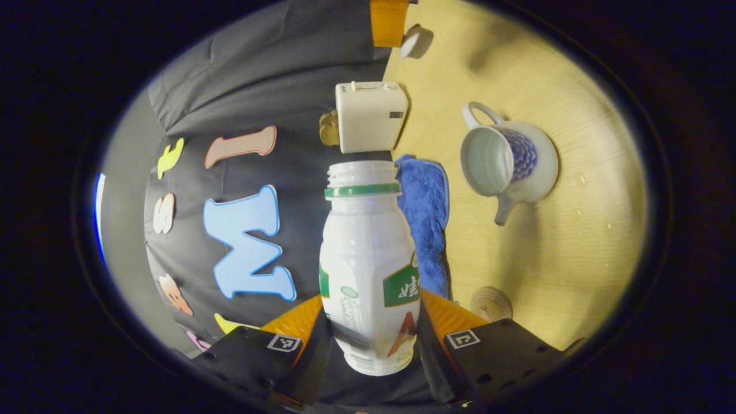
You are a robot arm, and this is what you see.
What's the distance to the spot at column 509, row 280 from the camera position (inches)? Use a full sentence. In camera coordinates, the spot at column 509, row 280 has a depth of 6 inches.
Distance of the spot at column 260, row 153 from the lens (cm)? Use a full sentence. The spot at column 260, row 153 appears at a camera distance of 45 centimetres.
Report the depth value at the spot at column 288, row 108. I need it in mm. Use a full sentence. The depth of the spot at column 288, row 108 is 490 millimetres.
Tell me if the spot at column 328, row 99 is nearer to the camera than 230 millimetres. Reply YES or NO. NO.
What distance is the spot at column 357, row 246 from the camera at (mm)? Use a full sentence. The distance from the camera to the spot at column 357, row 246 is 80 millimetres.
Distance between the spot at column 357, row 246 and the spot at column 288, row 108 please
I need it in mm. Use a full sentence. distance from the spot at column 357, row 246 to the spot at column 288, row 108 is roughly 634 millimetres
